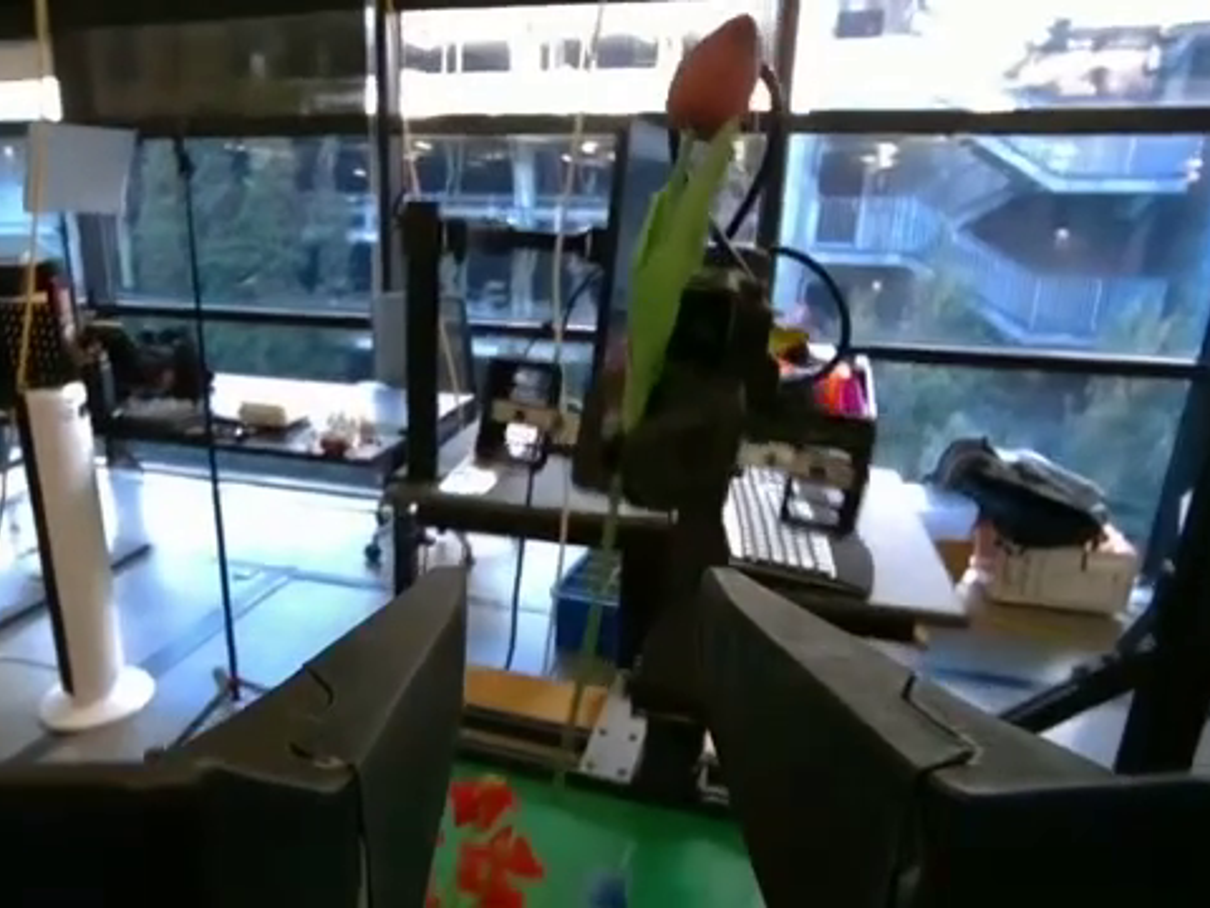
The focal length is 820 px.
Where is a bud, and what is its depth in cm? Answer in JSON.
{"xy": [714, 74], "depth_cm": 28.7}
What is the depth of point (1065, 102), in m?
3.049
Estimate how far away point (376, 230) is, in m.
3.768
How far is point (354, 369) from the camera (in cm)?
400.7
